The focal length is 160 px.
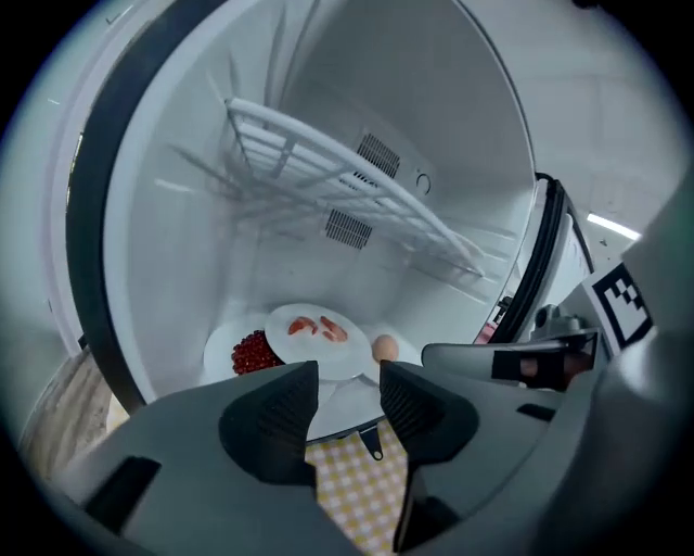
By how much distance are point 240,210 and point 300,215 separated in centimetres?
8.7

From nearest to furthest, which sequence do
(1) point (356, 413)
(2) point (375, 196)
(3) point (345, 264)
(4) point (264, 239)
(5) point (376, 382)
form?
(2) point (375, 196) → (1) point (356, 413) → (5) point (376, 382) → (4) point (264, 239) → (3) point (345, 264)

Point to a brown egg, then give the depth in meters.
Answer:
[384,348], 0.241 meters

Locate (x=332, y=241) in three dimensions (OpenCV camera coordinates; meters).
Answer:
(-0.027, -0.064, 0.275)

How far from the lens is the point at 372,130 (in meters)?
0.221

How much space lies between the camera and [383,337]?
0.260 meters

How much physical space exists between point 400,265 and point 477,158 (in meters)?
0.263

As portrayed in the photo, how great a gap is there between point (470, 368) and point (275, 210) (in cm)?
27.4

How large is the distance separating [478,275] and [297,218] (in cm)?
31.5

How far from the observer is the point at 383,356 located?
0.234 meters

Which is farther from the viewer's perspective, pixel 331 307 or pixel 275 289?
pixel 331 307

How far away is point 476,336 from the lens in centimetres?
23.0

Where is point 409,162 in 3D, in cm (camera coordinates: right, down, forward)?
(12.1, -23.1, 27.3)

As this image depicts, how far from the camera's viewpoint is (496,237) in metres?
0.223

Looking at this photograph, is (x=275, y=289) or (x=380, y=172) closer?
(x=380, y=172)

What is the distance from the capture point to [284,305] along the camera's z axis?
0.831ft

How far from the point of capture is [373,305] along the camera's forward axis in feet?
1.222

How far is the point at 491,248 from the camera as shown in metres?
0.228

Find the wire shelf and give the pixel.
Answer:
[347,185]
